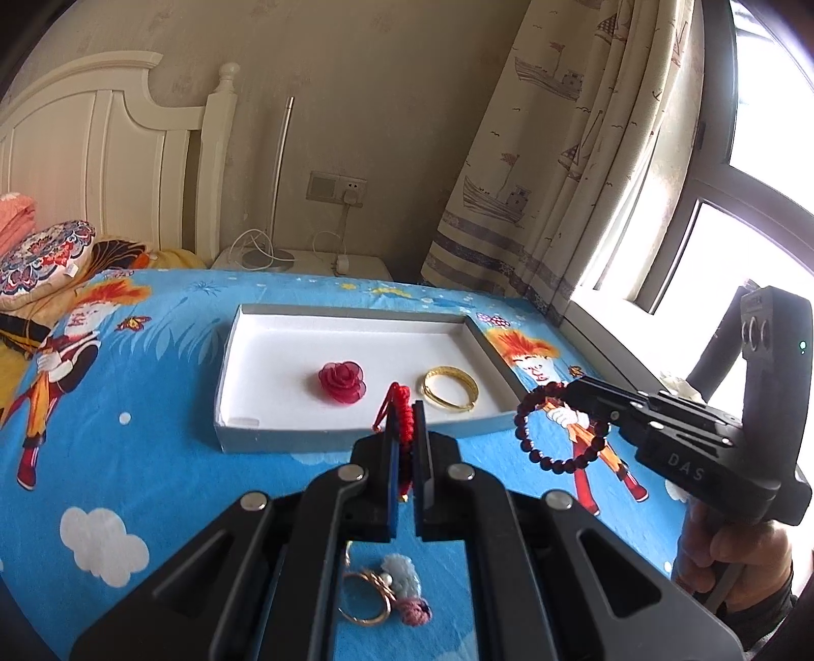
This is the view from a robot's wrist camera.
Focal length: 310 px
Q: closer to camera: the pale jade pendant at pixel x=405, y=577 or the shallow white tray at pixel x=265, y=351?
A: pale jade pendant
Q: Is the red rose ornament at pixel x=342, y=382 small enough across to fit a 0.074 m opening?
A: Yes.
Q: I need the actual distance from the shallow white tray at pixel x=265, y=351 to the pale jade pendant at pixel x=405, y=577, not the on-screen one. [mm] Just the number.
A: 251
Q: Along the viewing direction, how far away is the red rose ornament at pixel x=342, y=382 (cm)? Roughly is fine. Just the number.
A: 27
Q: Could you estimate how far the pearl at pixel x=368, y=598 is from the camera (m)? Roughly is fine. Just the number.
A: 0.15
